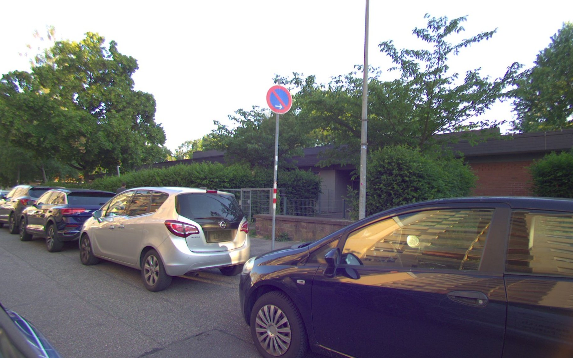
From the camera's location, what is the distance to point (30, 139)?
20.5m

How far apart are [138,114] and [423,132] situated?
20531mm

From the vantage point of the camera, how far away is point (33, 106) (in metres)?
19.9

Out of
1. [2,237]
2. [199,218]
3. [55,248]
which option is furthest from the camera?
[2,237]

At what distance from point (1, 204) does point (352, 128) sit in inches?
519

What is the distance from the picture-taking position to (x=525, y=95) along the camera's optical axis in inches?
392

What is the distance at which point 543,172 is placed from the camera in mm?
11497

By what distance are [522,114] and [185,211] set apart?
51.7 metres

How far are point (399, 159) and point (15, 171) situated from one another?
38770 millimetres

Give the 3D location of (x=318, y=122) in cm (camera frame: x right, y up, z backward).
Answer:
(131, 221, -1279)

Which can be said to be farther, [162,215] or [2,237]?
[2,237]

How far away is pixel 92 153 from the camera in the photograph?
69.7 feet

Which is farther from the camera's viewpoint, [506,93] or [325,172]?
[325,172]

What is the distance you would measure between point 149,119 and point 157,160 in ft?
11.3

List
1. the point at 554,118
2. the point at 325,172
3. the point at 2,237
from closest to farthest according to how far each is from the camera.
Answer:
the point at 2,237 → the point at 325,172 → the point at 554,118

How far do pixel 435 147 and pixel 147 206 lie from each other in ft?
31.9

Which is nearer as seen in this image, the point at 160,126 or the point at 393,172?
the point at 393,172

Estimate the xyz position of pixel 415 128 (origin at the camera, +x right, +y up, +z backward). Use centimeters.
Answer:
(397, 151, -974)

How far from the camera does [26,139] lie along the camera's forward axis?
22515 mm

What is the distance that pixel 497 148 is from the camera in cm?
1406

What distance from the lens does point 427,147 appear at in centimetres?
1097

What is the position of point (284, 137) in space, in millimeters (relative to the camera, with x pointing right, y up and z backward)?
(-129, 2087, -16245)

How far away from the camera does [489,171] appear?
14930 mm
